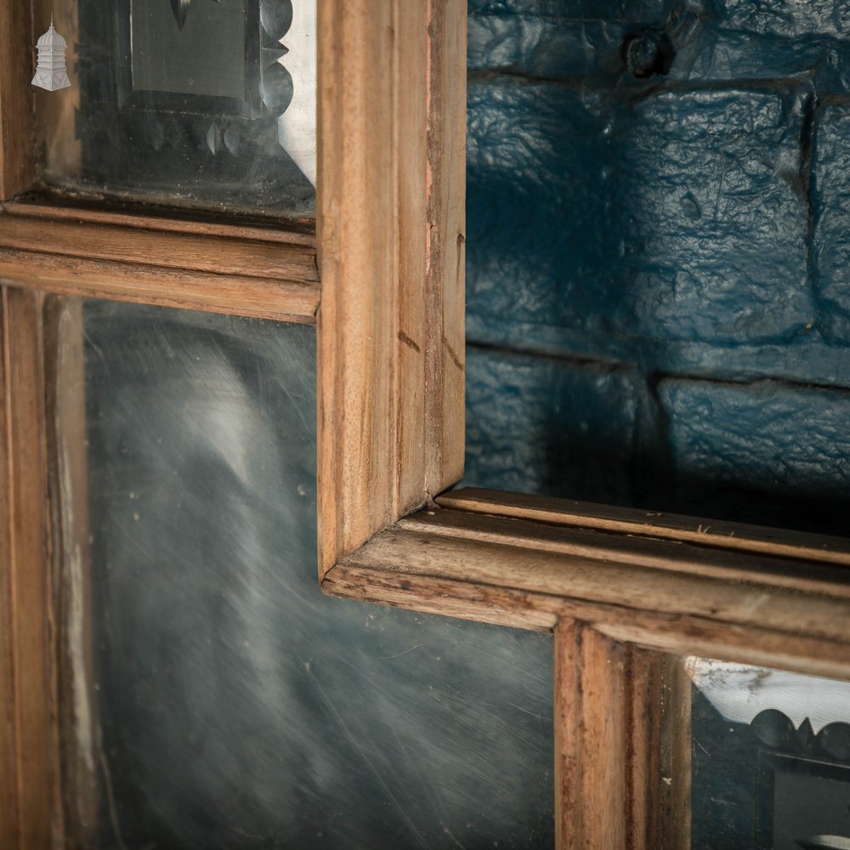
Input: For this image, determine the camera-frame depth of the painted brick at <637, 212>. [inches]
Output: 31.1
